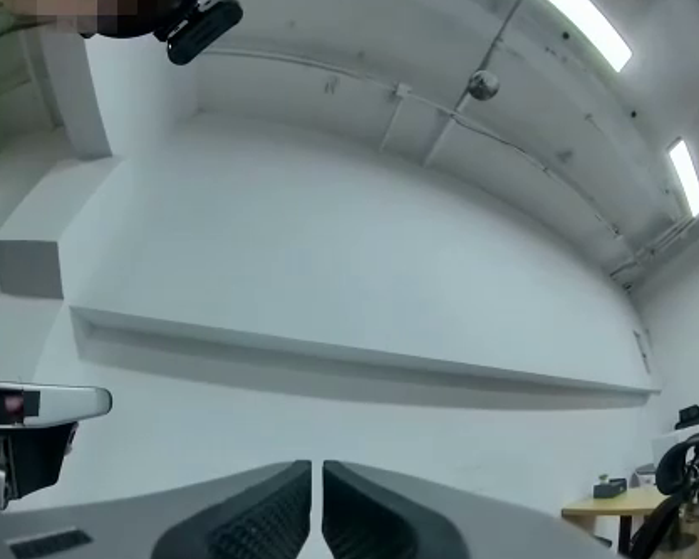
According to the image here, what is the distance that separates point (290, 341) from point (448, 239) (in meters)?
1.087

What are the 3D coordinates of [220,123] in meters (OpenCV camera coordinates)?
(-0.824, -1.094, 1.510)

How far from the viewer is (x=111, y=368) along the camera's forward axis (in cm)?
63.9

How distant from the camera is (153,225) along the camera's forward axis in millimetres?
872

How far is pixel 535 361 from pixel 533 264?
2.904 feet

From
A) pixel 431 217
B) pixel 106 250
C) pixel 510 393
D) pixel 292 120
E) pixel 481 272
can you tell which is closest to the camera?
pixel 106 250

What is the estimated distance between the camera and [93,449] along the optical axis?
46.0cm

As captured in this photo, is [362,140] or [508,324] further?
[362,140]

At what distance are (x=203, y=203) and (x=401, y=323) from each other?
3.240 feet

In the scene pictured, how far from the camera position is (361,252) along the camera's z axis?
113.5cm

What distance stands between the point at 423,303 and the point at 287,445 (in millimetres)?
783

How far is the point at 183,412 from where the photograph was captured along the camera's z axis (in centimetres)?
65.8

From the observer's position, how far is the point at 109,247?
0.750 m

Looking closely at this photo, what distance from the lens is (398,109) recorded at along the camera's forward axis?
1597 millimetres

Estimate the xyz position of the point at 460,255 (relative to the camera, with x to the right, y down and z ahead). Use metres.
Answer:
(0.611, -0.142, 1.395)

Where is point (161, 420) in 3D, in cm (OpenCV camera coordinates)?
(-62.0, 44.7, 61.4)

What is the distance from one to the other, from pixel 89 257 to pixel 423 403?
1.457m

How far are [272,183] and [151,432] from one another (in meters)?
1.203

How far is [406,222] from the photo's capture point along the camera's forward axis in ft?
4.584

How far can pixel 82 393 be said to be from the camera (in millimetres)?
115

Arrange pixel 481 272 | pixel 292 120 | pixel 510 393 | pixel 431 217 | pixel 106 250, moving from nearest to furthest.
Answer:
pixel 106 250
pixel 510 393
pixel 481 272
pixel 431 217
pixel 292 120

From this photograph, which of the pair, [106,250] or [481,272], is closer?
[106,250]

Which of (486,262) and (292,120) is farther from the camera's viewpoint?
(292,120)
